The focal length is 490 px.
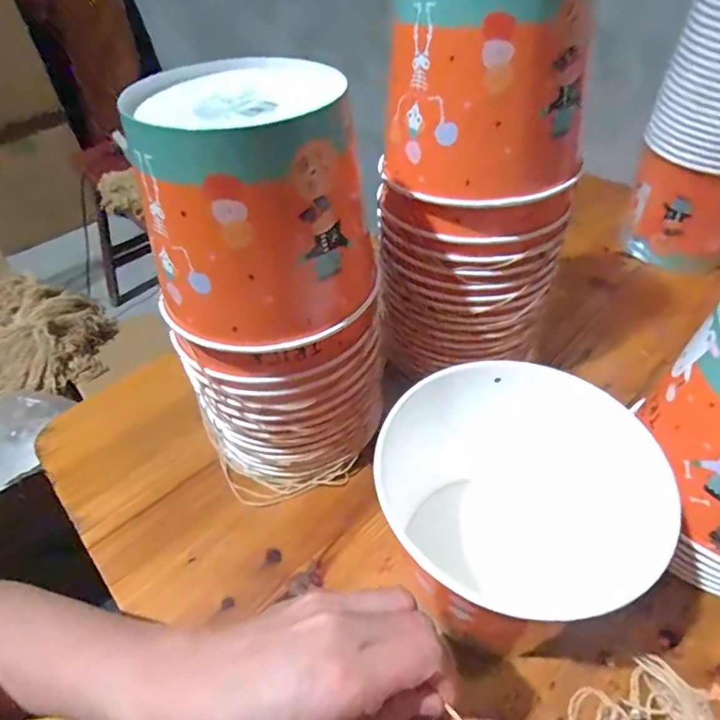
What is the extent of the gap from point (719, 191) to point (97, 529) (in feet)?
2.44

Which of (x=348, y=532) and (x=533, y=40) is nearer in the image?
(x=533, y=40)

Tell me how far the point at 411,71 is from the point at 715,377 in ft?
0.91

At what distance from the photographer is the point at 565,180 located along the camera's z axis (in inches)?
14.28

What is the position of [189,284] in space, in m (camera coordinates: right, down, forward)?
(-0.106, -0.047, 0.305)

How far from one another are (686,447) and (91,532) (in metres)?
0.46

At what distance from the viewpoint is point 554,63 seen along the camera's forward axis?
0.31m

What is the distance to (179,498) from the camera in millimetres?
436

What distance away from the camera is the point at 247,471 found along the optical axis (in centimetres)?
44.1

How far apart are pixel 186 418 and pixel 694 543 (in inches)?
17.29

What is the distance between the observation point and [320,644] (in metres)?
0.22

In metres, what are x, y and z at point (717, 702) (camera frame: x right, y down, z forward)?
(0.222, 0.213, 0.304)

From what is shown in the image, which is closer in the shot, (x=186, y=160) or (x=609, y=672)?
(x=186, y=160)

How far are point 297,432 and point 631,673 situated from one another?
27.9 cm

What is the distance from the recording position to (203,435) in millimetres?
482

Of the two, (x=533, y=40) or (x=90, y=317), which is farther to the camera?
(x=90, y=317)

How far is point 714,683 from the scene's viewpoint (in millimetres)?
315

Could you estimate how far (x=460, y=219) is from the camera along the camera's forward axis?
377mm

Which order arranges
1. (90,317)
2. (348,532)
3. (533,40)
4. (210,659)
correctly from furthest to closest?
(90,317) → (348,532) → (533,40) → (210,659)

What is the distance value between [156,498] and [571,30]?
1.545ft

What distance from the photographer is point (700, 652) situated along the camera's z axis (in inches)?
12.91

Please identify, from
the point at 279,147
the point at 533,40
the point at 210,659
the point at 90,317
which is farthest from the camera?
the point at 90,317

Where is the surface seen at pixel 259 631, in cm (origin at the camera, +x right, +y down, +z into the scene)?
(-4.7, 12.9, 23.2)
